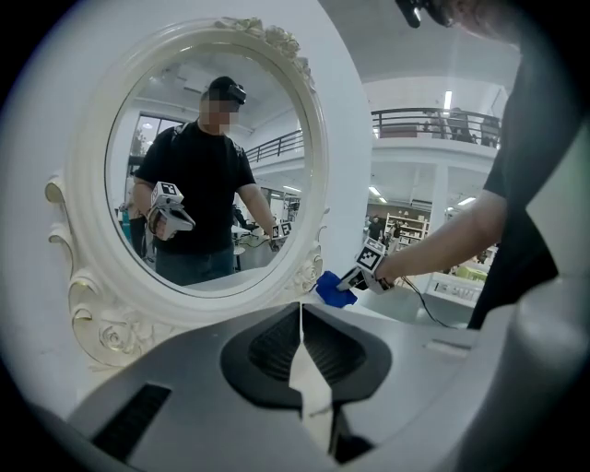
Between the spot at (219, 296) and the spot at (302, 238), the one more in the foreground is the spot at (219, 296).
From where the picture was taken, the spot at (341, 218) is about 24.1 in away.
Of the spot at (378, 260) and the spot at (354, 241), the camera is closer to the spot at (378, 260).
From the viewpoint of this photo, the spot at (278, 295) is 14.8 in away.
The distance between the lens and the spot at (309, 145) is 15.2 in.
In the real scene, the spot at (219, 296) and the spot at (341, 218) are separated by 21.6 in, point to point.
